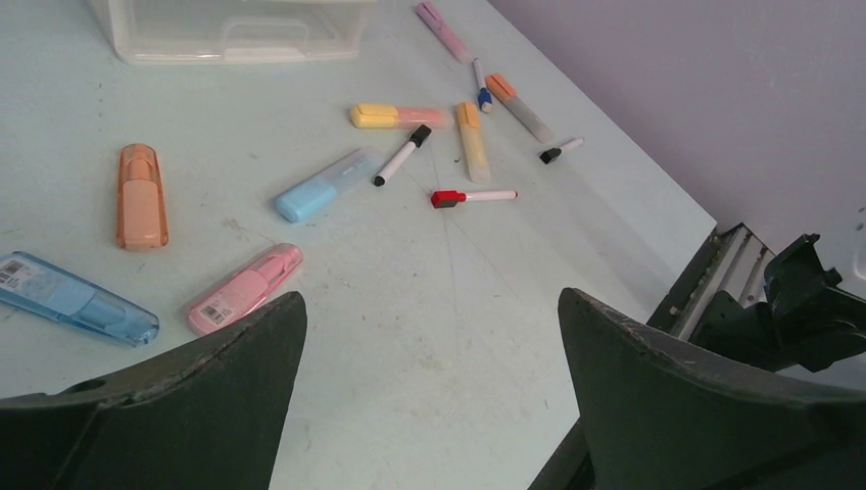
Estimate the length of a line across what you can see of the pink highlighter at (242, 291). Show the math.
Real size ≈ 8.5 cm
Edges: (191, 328), (301, 251)
Apparent size = √((301 - 191)² + (328 - 251)²) = 134 px
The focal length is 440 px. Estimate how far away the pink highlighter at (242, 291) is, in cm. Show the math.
Distance = focal length · real size / apparent size = 440 · 8.5 / 134 = 27.9 cm
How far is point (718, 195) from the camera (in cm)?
68.0
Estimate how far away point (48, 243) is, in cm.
25.3
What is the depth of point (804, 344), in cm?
36.5
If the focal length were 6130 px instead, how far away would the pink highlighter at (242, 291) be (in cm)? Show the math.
Distance = focal length · real size / apparent size = 6130 · 8.5 / 134 = 388.8 cm
